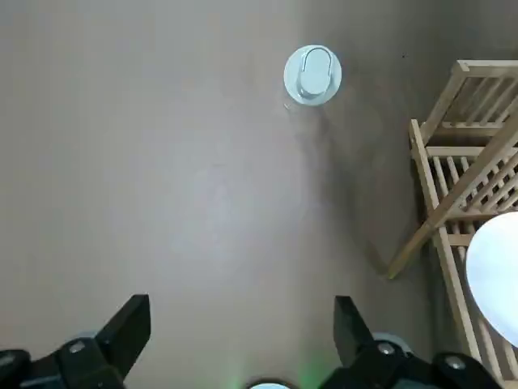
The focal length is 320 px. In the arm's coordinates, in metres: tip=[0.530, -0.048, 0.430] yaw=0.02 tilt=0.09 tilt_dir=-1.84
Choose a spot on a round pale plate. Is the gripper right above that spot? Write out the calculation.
Round pale plate: at (491, 262)
Where the gripper would land: (265, 177)
Error right in the image ~ 0.304 m
Error up in the image ~ -0.089 m
Image right, in the arm's axes = (cos(yaw), sin(yaw)) = (cos(0.02), sin(0.02)) = (1.000, 0.020)
Image up, in the arm's axes = (-sin(yaw), cos(yaw)) = (-0.020, 1.000)
Move = error right * image right + error up * image up = 0.304 * (1.000, 0.020) + (-0.089) * (-0.020, 1.000) = (0.306, -0.083) m
Target = tip + move = (0.530, -0.048) + (0.306, -0.083) = (0.836, -0.131) m
Length of the move = sqrt(0.306**2 + (-0.083)**2) = 0.317 m
Lined up (within 0.02 m)? 0.317 >= 0.02, so no
